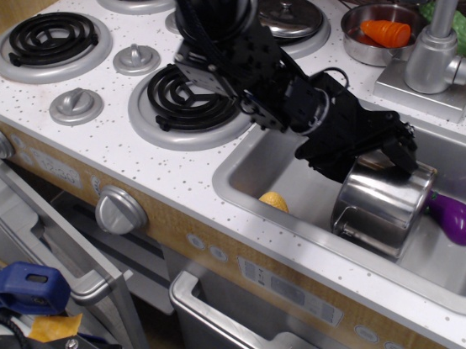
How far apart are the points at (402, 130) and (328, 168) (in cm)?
7.5
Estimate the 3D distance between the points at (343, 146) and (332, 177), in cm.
4.9
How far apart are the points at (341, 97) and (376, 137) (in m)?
0.045
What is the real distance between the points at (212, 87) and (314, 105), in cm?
10.4
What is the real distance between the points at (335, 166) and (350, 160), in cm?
3.2
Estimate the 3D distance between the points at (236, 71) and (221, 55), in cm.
1.3
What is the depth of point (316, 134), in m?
0.409
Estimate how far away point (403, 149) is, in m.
0.413
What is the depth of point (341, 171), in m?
0.462
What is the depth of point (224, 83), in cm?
29.8
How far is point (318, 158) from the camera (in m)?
0.453
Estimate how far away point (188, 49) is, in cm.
29.9
